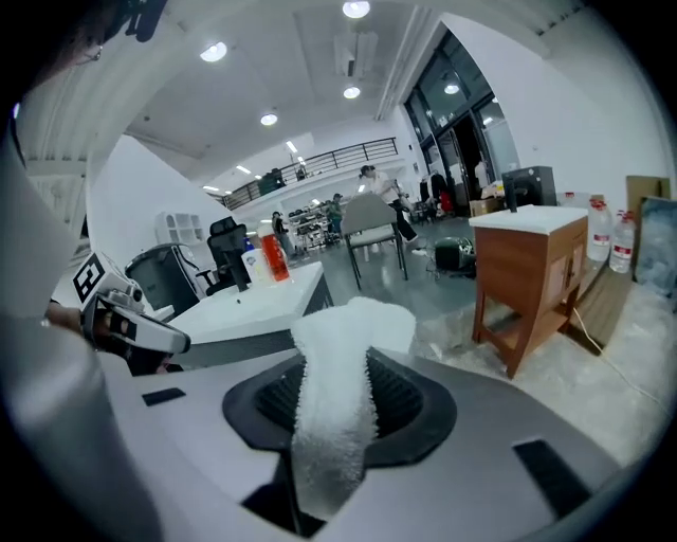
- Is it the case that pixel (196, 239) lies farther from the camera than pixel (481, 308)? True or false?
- true
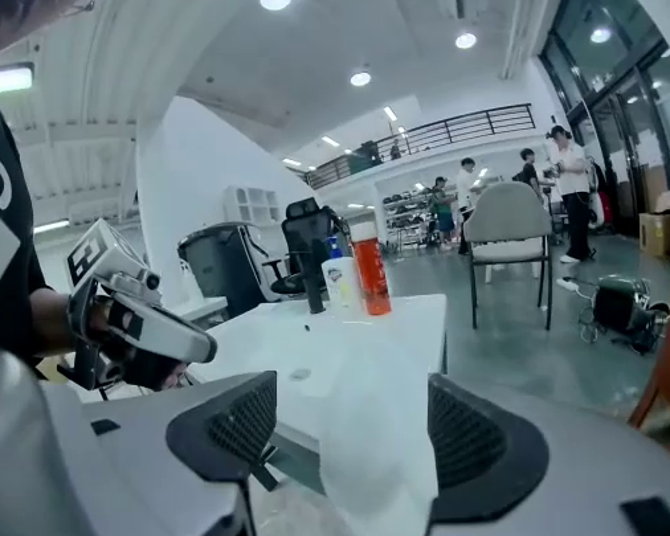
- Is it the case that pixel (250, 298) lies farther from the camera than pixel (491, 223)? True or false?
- true
